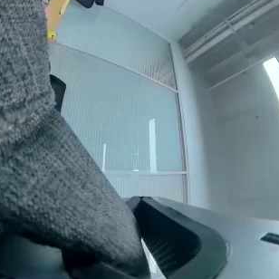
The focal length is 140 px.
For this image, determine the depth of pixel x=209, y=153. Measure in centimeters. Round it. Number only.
200
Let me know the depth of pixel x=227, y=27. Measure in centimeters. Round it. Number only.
149
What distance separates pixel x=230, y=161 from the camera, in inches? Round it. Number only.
84
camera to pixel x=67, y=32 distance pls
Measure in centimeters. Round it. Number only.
105
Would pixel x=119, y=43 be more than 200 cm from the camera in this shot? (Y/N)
N.
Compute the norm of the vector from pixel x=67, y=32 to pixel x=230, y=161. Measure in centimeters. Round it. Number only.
295
